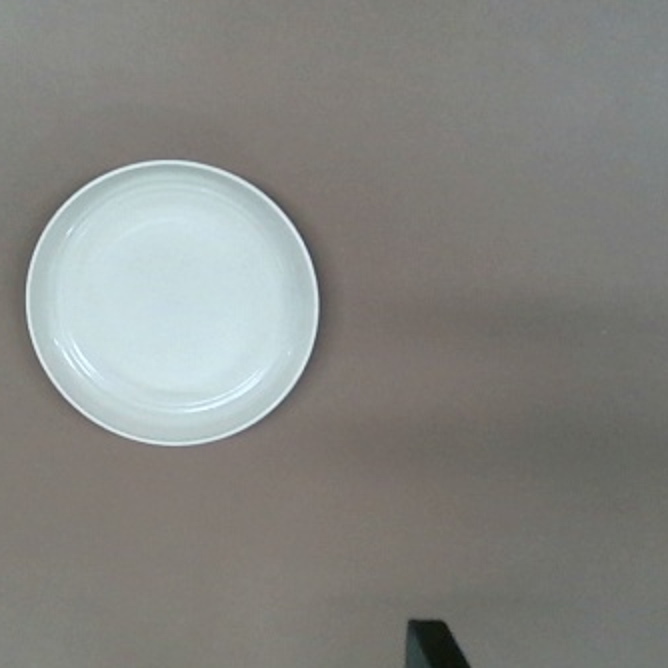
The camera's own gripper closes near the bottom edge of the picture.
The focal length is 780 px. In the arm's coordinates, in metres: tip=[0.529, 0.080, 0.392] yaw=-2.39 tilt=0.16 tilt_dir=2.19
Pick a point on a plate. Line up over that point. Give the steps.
Plate: pixel (173, 281)
Where the gripper would land: (226, 289)
Gap right in the picture ≈ -0.037 m
Gap up in the picture ≈ 0.007 m
Picture right, in the arm's axes = (cos(yaw), sin(yaw)) = (cos(-2.39), sin(-2.39)) = (-0.731, -0.683)
Picture up, in the arm's axes = (-sin(yaw), cos(yaw)) = (0.683, -0.731)
Move = gap right * picture right + gap up * picture up = -0.037 * (-0.731, -0.683) + 0.007 * (0.683, -0.731) = (0.032, 0.020) m
New position = tip + move = (0.529, 0.080) + (0.032, 0.020) = (0.561, 0.100) m
Length of the move = sqrt(0.032^2 + 0.020^2) = 0.038 m
Already lined up (within 0.02 m)? 0.038 >= 0.02, so no
